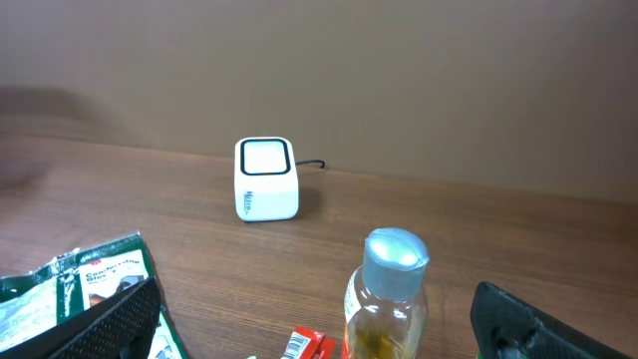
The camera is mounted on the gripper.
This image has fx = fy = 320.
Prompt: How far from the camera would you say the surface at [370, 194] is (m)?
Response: Maybe 0.552 metres.

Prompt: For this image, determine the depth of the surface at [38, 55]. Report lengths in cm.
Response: Around 66.7 centimetres.

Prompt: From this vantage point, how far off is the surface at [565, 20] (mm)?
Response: About 467 millimetres from the camera.

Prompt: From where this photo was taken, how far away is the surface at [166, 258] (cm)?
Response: About 38.8 centimetres.

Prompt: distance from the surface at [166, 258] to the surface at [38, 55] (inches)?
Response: Close to 23.7 inches.

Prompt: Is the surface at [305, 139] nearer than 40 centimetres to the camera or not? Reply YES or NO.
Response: NO

